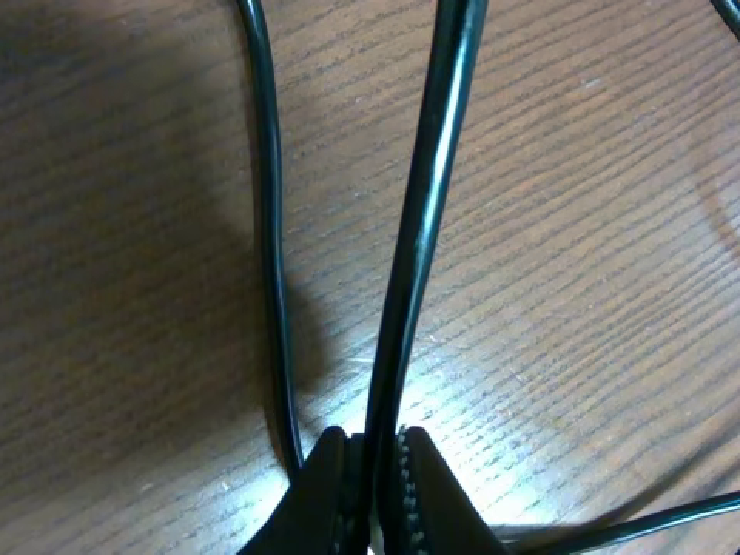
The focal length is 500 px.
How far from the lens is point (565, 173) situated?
0.132m

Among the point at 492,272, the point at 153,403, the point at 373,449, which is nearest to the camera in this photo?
the point at 373,449

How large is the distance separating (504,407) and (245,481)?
0.068 m

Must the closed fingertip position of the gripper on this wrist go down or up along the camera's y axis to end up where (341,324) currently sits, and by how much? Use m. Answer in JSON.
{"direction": "up", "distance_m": 0.023}

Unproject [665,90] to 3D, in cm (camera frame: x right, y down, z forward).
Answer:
(8.4, -5.3, 14.0)

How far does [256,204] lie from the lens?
0.110 meters

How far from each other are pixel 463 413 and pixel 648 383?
0.061 metres

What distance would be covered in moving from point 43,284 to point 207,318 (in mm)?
32

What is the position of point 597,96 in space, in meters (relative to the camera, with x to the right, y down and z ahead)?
(0.061, -0.049, 0.133)

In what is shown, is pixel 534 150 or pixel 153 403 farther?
pixel 534 150

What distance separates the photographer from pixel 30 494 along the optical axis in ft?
0.332

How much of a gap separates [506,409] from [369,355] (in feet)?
0.137

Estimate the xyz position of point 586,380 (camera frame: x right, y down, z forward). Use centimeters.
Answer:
(6.1, 2.9, 13.9)

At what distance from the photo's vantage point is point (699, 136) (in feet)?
0.474

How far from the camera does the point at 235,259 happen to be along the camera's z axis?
109mm

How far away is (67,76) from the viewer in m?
0.098

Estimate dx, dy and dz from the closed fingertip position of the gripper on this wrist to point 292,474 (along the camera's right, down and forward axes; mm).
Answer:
(-18, 12, 20)

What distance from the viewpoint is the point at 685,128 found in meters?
0.143

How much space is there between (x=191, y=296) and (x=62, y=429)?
37 millimetres

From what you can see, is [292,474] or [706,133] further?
[706,133]

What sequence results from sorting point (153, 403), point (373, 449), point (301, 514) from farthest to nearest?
point (153, 403) → point (373, 449) → point (301, 514)

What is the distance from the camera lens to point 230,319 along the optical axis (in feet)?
0.361

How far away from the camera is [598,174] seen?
0.135 metres

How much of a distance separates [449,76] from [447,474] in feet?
0.185

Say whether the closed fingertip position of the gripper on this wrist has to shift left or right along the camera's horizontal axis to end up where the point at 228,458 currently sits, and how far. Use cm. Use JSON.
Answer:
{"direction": "left", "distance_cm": 3.2}

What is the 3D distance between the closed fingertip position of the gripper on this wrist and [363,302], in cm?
3.6

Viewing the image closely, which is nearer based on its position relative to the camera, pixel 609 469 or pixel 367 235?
pixel 367 235
